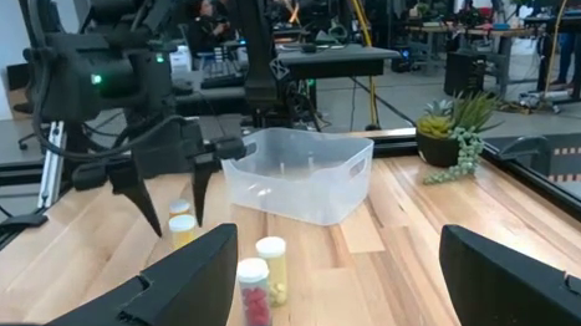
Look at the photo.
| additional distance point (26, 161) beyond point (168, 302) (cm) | 72 |
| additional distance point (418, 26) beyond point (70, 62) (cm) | 444 |
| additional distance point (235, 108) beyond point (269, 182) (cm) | 58 |
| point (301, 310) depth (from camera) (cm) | 37 |
